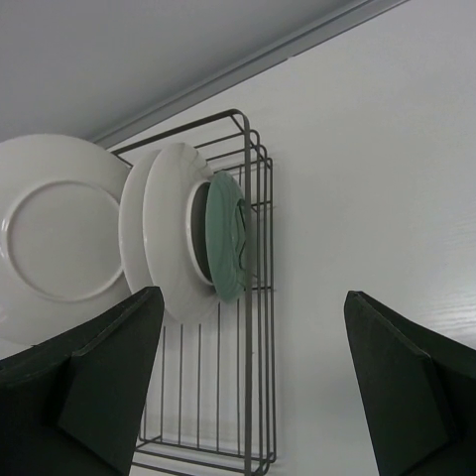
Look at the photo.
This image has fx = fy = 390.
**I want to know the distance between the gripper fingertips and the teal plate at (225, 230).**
The Euclidean distance from the gripper fingertips to the teal plate at (225, 230) is 25.4 centimeters.

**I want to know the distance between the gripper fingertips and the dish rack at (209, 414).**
The Euclidean distance from the gripper fingertips to the dish rack at (209, 414) is 40.0 centimeters.

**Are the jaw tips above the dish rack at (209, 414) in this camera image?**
Yes.

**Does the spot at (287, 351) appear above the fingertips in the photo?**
No.

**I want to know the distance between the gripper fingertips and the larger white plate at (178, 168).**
The Euclidean distance from the gripper fingertips to the larger white plate at (178, 168) is 27.5 centimeters.

